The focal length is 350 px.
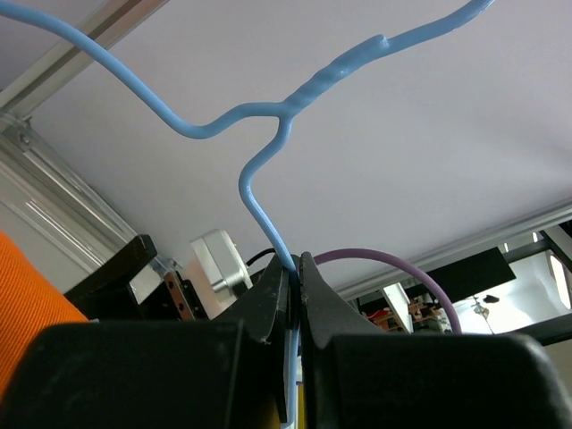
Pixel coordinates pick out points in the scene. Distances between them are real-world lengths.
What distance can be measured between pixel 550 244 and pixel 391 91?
641.1cm

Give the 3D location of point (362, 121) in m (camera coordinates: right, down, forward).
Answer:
(0.128, -0.166, 0.624)

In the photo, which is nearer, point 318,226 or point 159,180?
point 159,180

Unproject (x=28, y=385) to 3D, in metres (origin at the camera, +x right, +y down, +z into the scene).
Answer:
(-0.024, 0.016, 0.032)

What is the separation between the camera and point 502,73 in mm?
575

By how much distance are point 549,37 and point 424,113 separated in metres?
0.209

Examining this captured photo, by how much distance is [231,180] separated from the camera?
2.272 ft

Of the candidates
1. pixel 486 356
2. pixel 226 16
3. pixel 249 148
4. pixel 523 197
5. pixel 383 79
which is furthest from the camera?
pixel 523 197

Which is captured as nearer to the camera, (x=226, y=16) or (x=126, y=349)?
(x=126, y=349)

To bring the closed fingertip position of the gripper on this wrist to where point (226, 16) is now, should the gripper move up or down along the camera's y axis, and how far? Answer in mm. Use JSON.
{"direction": "up", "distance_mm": 320}

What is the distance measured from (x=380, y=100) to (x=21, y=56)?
583 mm

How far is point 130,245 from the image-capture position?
27.1cm

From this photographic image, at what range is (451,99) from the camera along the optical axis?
1.969ft

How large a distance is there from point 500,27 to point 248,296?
0.635 meters

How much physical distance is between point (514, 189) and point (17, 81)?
0.890 meters

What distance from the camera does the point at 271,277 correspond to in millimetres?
112

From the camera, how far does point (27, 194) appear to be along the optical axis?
576mm

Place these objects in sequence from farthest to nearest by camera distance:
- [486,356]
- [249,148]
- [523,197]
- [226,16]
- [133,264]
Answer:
[523,197], [249,148], [226,16], [133,264], [486,356]

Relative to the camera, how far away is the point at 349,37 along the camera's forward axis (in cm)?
54.2

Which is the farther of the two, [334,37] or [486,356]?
[334,37]

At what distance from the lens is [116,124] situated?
2.027 feet

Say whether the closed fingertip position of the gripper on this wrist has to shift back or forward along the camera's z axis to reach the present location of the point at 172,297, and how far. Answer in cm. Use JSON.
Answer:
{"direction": "forward", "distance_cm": 13.7}

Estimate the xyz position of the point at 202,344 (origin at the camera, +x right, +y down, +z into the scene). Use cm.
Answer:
(-0.9, 1.3, 3.4)

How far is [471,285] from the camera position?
88.2 centimetres

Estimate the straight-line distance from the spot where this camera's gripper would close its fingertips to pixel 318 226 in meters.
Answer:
0.619

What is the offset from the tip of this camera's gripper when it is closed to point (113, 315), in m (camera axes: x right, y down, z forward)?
(-0.153, 0.067, 0.148)

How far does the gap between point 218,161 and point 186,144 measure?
0.216ft
